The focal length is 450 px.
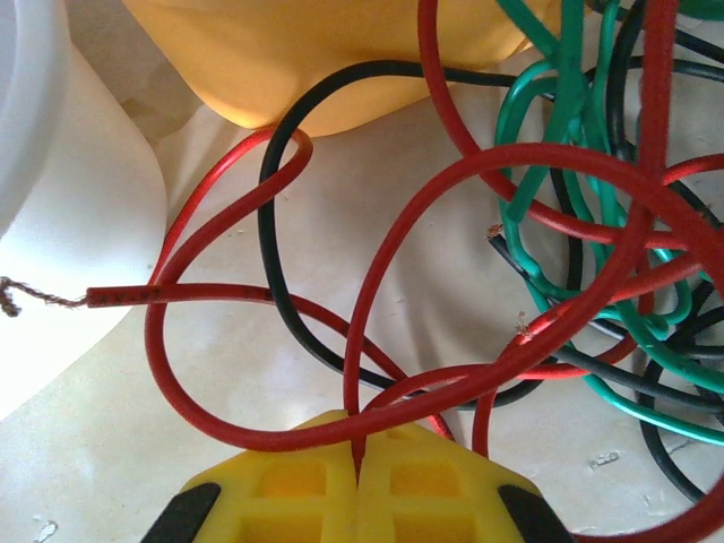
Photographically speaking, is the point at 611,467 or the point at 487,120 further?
the point at 487,120

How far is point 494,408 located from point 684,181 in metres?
0.08

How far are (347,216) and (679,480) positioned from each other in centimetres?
10.1

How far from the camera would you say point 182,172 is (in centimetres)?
13.2

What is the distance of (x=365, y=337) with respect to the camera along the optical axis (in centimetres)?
10.9

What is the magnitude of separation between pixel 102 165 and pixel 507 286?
9.7 cm

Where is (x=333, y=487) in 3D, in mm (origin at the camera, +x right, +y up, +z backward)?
(-3, -31, -64)

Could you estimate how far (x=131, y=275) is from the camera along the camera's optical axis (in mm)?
109

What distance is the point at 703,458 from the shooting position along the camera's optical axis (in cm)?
10.2

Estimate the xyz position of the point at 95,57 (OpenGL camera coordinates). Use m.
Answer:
(-0.086, 0.072, -0.145)

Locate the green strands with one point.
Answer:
(578, 198)

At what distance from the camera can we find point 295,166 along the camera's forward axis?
0.10m

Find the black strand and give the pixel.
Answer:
(272, 226)

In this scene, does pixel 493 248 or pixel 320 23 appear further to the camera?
pixel 493 248

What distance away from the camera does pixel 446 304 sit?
4.58 inches

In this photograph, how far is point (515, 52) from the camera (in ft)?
0.43

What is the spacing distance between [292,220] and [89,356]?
2.61 inches

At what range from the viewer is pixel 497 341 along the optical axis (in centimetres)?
11.3

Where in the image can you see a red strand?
(373, 339)

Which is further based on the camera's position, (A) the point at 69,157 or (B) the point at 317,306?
(B) the point at 317,306
